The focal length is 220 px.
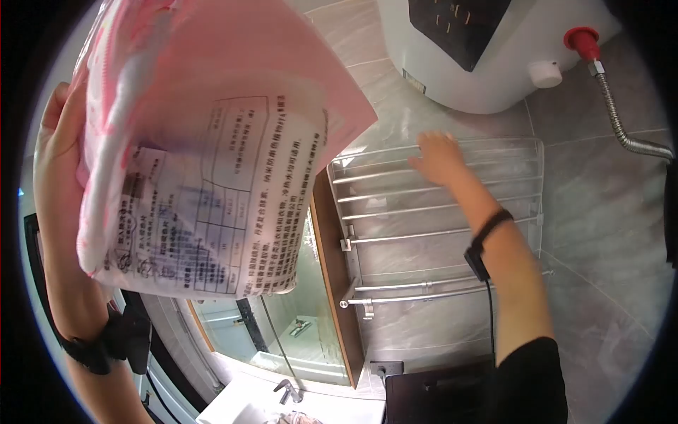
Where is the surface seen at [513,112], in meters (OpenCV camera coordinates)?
(0.416, -0.255, 0.393)

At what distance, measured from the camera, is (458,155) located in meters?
0.358

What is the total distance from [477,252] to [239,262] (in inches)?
13.18

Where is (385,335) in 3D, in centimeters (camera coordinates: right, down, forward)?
(11.5, 40.1, 61.8)

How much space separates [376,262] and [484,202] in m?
0.360

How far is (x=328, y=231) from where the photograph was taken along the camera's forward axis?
49.5 cm

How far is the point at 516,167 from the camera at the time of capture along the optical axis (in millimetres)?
435

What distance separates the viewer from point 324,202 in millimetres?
480

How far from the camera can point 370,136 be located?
549 millimetres

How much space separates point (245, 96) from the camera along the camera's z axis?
0.307 ft

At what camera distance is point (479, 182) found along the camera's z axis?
308 mm

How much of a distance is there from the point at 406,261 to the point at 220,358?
1276 millimetres

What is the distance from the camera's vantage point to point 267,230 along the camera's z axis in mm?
116

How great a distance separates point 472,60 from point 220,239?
27.9 cm

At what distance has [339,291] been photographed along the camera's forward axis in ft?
1.670

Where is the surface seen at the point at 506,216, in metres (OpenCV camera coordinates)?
(0.248, 0.005, 0.280)
